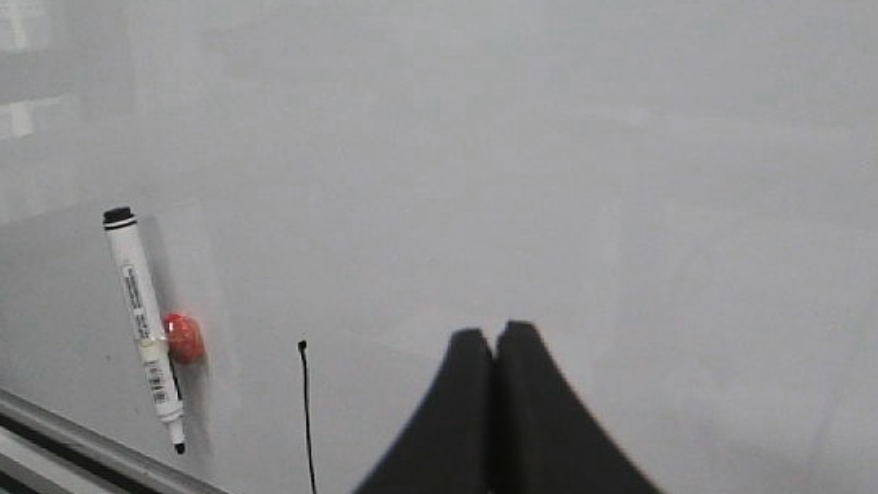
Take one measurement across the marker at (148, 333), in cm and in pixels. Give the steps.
Physical size: about 13.8 cm
Endpoints: (116, 209), (180, 452)
Size in pixels = sqrt((180 - 116)^2 + (452 - 209)^2) = 251 px
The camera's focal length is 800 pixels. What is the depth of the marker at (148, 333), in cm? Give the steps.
Depth = focal length * physical size / size in pixels = 800 * 13.8 / 251 = 44.0 cm
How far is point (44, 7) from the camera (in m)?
0.45
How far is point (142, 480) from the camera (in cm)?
49.4
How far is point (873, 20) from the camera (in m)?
0.22
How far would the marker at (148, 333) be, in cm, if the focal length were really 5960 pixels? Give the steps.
Depth = focal length * physical size / size in pixels = 5960 * 13.8 / 251 = 327.7 cm
